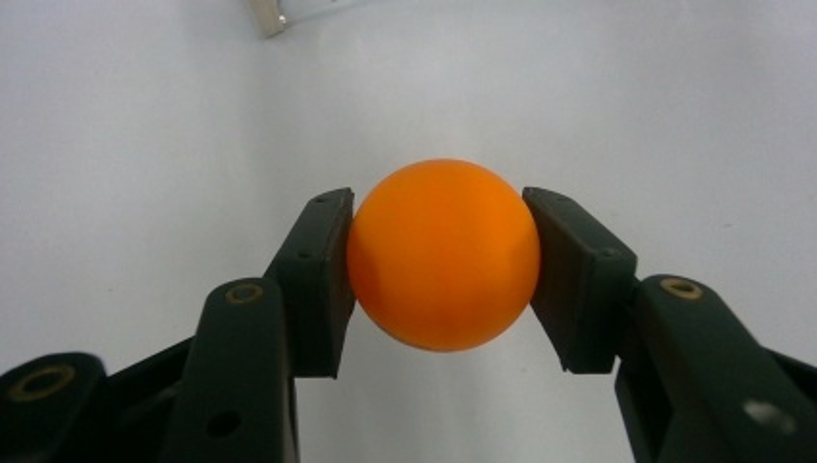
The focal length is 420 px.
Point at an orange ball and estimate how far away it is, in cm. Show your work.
Pixel: (444, 238)
Endpoints: (443, 161), (443, 350)
Size in pixels = 350 - 161 = 189 px
Real size ≈ 4.1 cm
Depth = focal length × real size / size in pixels = 420 × 4.1 / 189 = 9.1 cm
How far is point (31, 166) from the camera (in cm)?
18.4
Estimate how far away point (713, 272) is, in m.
0.169
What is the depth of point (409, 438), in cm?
17.4
